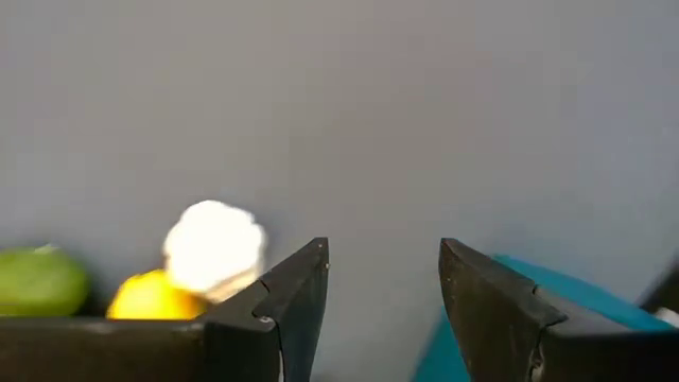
Prompt: To slide the lemon until it touches the lime, which way, left or right, must the lemon be pushed as seen in the image?
Response: Left.

Prompt: Which gripper side, right or left, should face away from the lemon for a sideways push, as the camera sees it?
Response: Right.

Prompt: With a horizontal ruler's zero at the left edge of the photo, which has the smaller reading, the lime or the garlic bulb?
Response: The lime.

